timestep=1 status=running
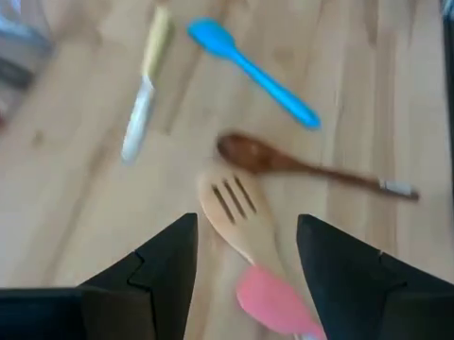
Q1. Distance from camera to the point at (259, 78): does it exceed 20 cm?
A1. Yep.

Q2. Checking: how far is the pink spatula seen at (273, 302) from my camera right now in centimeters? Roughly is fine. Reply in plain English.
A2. The depth is 26 cm.

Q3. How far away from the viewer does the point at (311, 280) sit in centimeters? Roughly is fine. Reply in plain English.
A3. I'd say 9 cm.

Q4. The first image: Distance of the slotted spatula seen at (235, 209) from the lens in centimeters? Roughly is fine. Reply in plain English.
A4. Maybe 30 cm.

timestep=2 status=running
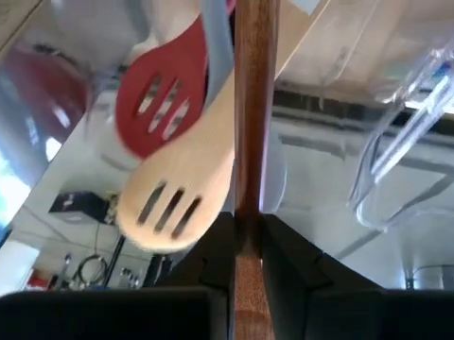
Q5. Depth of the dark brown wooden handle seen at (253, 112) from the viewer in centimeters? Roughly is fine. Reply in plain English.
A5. Looks like 9 cm.

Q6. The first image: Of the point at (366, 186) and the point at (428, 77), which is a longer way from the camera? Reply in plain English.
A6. The point at (428, 77), by depth.

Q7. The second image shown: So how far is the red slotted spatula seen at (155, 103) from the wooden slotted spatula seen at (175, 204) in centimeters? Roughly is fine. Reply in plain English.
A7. 7 cm or so.

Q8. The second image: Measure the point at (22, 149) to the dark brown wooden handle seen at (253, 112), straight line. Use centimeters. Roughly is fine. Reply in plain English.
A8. Roughly 13 cm in a straight line.

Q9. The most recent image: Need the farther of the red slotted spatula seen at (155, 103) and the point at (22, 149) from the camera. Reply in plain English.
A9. The red slotted spatula seen at (155, 103) is the more distant one.

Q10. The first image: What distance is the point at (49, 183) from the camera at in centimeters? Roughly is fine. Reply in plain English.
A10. Roughly 29 cm.

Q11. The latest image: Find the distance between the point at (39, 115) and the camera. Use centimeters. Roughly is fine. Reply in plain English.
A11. It's 16 cm away.

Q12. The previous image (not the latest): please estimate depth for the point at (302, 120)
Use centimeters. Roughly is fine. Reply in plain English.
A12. 35 cm, roughly.

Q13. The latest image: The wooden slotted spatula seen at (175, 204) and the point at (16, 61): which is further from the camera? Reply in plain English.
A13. The more distant is the wooden slotted spatula seen at (175, 204).

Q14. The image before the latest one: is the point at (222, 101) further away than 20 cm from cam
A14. Yep.

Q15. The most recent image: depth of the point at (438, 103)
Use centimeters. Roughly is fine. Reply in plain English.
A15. About 24 cm.

